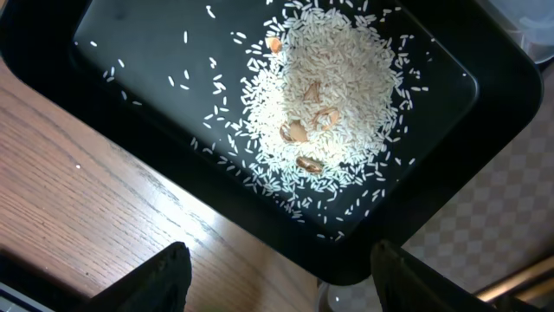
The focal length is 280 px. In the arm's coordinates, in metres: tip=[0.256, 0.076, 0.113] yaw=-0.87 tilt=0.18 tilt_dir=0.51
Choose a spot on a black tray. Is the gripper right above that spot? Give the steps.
Black tray: pixel (489, 99)
Where the gripper would land: (272, 156)
Offset right in the image ≈ 0.151 m
Offset up in the image ≈ 0.045 m
Image right, in the arm's axes = (cos(yaw), sin(yaw)) = (cos(-0.87), sin(-0.87)) = (0.645, -0.764)
Image up, in the arm's axes = (-sin(yaw), cos(yaw)) = (0.764, 0.645)
Move = offset right × image right + offset up × image up = 0.151 × (0.645, -0.764) + 0.045 × (0.764, 0.645) = (0.132, -0.086) m
New position = tip + move = (0.256, 0.076) + (0.132, -0.086) = (0.388, -0.010) m
Length of the move = √(0.132² + (-0.086)²) = 0.158 m
Lined up (within 0.02 m)? 0.158 ≥ 0.02, so no
